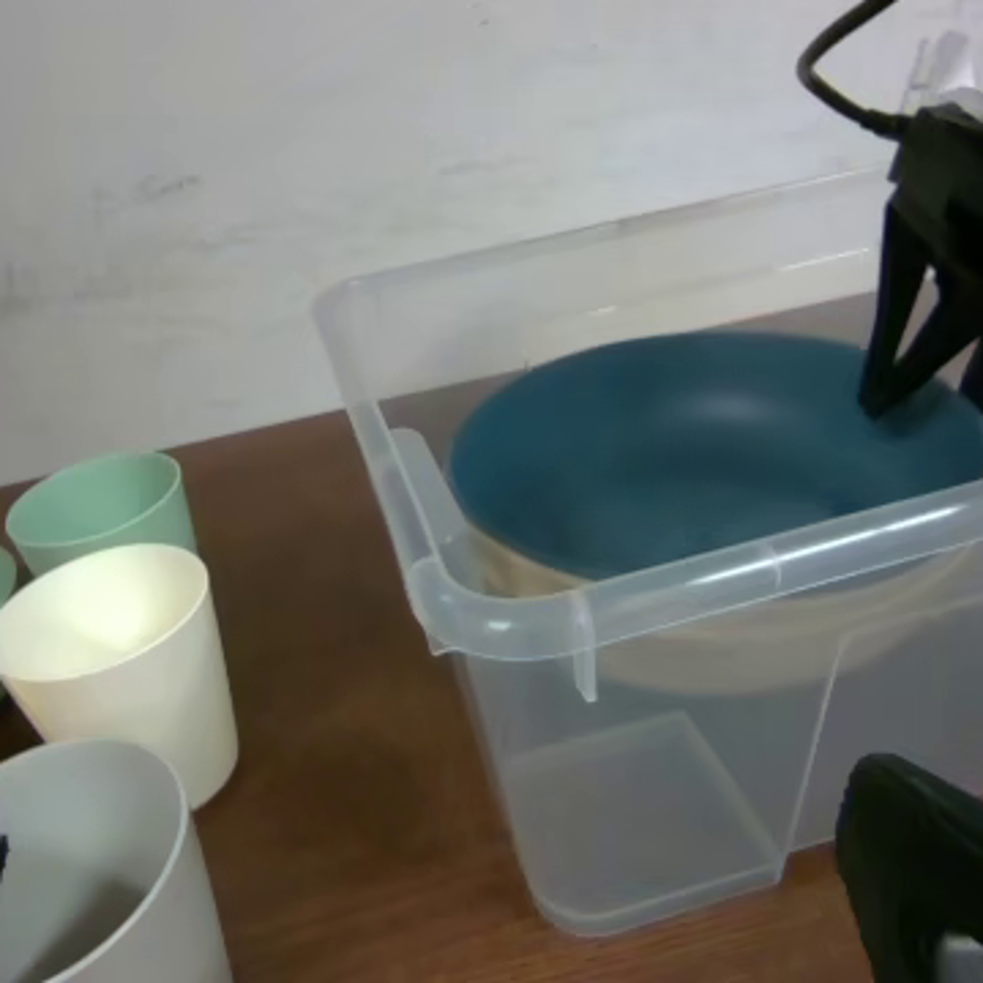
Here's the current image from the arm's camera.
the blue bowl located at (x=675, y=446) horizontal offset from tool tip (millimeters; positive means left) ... -120
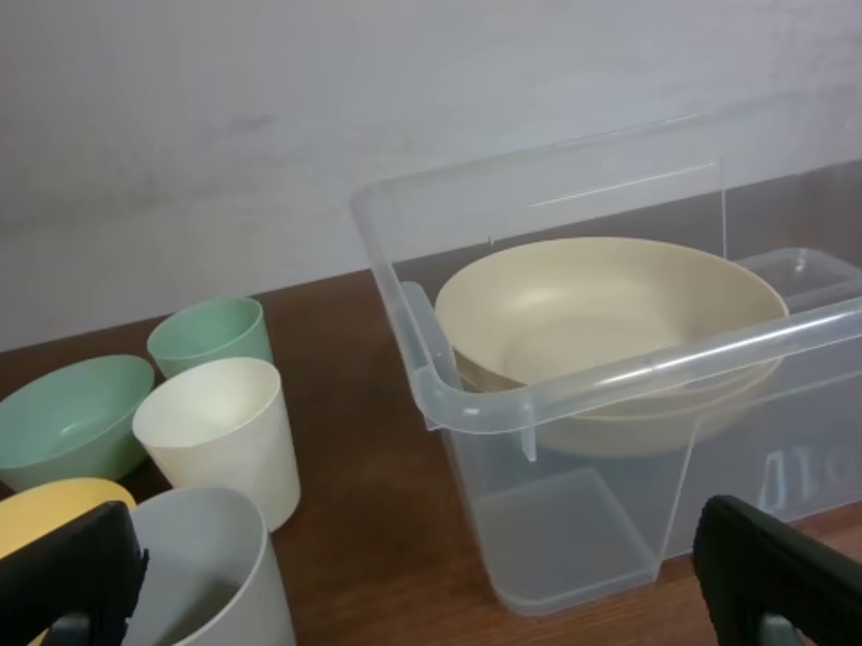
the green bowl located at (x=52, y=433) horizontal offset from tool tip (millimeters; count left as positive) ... 279
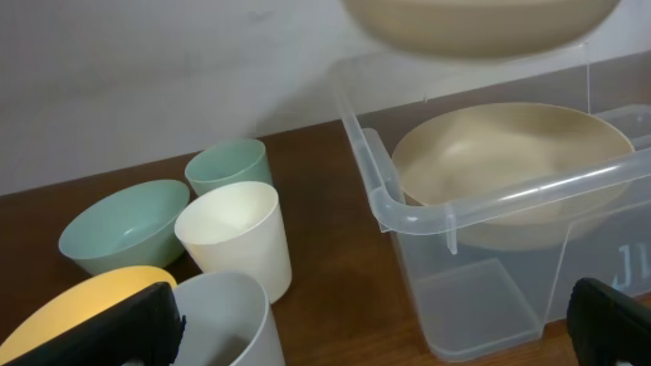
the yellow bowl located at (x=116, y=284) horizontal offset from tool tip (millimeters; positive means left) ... 204
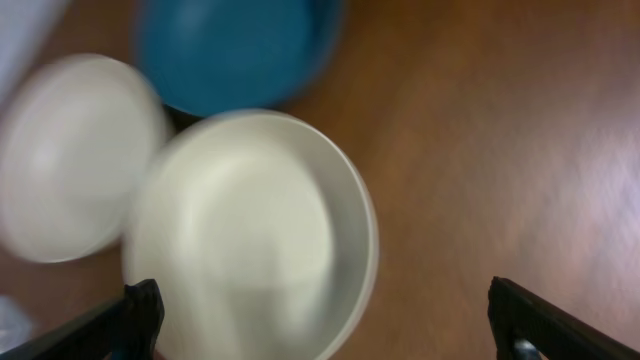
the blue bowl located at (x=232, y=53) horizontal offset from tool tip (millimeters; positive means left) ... 87
